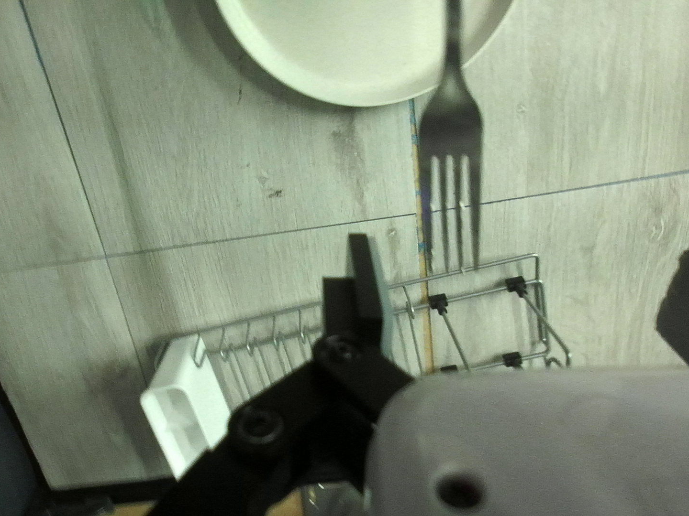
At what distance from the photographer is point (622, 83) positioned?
469 millimetres

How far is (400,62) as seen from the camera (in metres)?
0.445

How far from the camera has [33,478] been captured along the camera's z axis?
60.7 cm

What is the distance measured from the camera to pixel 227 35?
0.429 metres

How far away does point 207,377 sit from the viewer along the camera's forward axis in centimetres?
51.4

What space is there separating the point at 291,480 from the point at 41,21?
0.463 m

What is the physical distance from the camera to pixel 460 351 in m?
0.565

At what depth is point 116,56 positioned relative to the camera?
16.87 inches

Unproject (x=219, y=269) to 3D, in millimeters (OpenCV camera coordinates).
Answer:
(-125, 11, 512)

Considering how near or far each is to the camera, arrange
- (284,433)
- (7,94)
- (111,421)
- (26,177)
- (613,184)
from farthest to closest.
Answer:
(111,421) > (613,184) > (26,177) > (7,94) > (284,433)

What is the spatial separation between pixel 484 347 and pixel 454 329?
0.135 feet

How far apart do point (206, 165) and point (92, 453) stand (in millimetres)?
384

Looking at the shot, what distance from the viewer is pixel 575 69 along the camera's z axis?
1.515ft

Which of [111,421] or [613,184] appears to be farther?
[111,421]

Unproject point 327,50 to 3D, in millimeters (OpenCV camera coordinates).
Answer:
(-15, -176, 436)

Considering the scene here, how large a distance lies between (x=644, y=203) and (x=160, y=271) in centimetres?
47.8

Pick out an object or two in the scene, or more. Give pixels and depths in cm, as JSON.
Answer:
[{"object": "fork", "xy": [451, 114], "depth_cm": 46.9}]
